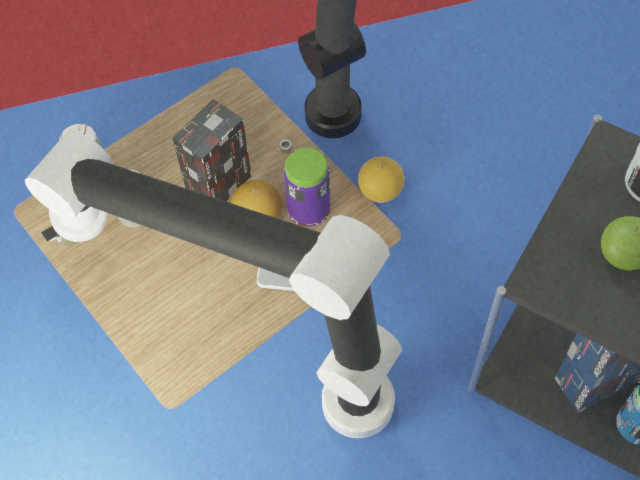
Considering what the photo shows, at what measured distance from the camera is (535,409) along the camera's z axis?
1488 millimetres

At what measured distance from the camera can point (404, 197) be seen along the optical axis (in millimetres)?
1678

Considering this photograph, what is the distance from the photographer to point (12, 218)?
167.5 cm

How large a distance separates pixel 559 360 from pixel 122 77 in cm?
160.7

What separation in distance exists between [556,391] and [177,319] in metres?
0.572

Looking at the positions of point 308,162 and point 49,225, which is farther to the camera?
point 49,225

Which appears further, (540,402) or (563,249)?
(540,402)

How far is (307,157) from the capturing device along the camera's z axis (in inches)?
61.38

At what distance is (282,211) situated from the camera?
1.669m

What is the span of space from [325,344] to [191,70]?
0.566 metres

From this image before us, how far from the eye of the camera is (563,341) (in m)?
1.538

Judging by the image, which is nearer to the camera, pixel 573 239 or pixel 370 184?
pixel 573 239

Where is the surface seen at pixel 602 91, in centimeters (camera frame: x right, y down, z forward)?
(48.1, -25.3, 177.0)

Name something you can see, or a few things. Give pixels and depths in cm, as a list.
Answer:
- box (213, 152): 154.5 cm

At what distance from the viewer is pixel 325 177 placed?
1.561 m

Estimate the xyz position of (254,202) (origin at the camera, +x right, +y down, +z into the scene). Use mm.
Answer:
(-100, -57, 1595)

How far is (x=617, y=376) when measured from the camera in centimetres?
141.2

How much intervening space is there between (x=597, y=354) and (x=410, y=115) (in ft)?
1.930
